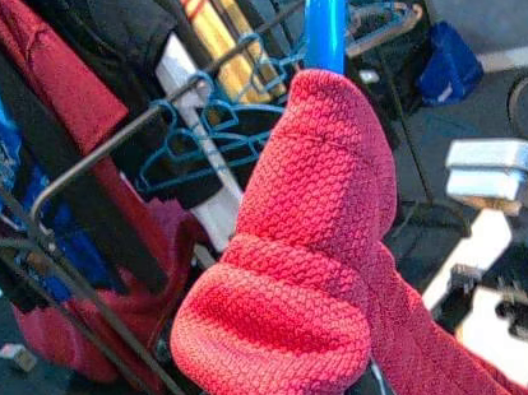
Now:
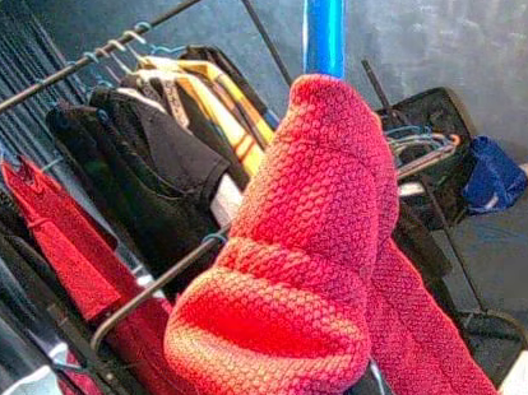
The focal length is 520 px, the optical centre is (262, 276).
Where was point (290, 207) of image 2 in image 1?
moved
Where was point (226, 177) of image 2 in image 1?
[173, 38]
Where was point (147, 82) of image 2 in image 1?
out of view
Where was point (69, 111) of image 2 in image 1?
out of view
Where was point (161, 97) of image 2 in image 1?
out of view
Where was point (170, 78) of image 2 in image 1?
out of view
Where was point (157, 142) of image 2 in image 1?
out of view
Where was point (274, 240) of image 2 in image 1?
moved
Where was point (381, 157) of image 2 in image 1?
on the gripper
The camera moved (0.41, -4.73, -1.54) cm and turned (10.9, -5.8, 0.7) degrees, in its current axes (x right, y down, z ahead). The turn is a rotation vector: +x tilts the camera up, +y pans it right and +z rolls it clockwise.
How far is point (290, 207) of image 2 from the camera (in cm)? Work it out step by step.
Match in image 1: it moved, so can't triangulate
Depth by eye: about 8.3 cm
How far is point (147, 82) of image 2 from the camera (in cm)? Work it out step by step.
Match in image 1: out of view, so can't triangulate
Depth by eye: about 97.6 cm
